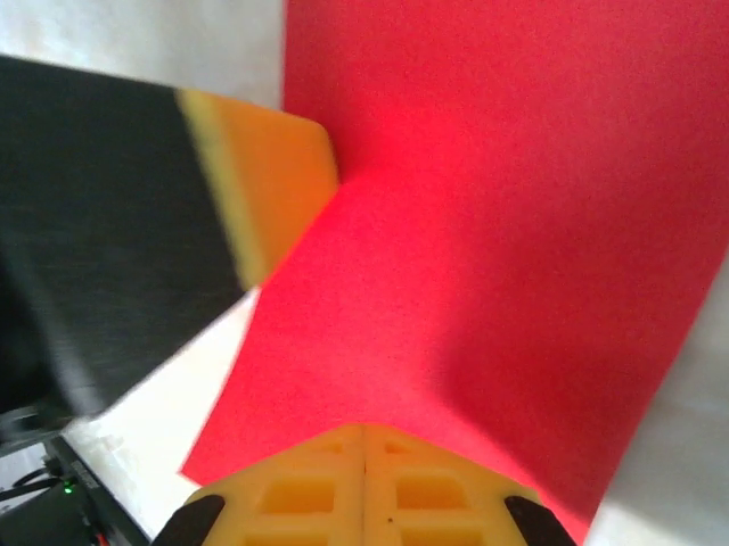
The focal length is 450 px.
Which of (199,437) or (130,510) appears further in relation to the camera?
(130,510)

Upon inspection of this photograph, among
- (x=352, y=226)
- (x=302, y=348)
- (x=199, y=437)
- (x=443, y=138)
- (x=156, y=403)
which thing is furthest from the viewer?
(x=156, y=403)

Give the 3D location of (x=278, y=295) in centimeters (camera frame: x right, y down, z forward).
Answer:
(-2.5, 0.5, 13.0)

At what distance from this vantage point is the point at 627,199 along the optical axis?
6.9 centimetres

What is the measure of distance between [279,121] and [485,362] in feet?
0.207

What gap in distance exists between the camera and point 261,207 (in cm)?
7.7

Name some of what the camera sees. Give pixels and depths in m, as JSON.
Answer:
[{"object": "red sheet", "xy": [490, 205], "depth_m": 0.084}]

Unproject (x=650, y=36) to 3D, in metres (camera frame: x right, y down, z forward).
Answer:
(0.040, -0.034, 0.062)

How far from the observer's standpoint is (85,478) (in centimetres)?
37.8

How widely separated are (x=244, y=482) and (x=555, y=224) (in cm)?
6.6

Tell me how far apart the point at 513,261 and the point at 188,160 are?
2.31 inches

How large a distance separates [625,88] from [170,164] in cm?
6.8

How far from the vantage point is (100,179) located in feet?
0.203

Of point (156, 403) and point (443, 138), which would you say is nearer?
point (443, 138)

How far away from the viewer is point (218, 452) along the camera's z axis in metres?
0.178

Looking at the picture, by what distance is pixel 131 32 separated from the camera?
0.143m

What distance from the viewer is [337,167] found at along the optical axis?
10.4cm

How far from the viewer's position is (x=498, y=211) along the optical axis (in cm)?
8.3
